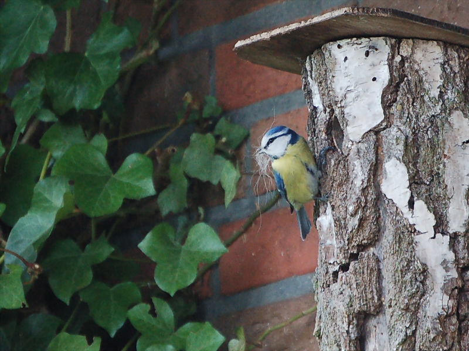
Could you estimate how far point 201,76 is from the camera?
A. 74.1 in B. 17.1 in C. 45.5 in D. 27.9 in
C

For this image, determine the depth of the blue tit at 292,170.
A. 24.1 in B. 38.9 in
B

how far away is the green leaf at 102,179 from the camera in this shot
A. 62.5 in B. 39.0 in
B

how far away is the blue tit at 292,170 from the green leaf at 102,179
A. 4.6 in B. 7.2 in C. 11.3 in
B

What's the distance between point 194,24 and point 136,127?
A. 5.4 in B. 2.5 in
A

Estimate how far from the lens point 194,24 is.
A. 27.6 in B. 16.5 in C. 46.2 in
C

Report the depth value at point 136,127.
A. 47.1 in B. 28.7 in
A

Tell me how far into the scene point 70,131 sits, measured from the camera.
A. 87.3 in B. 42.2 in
B

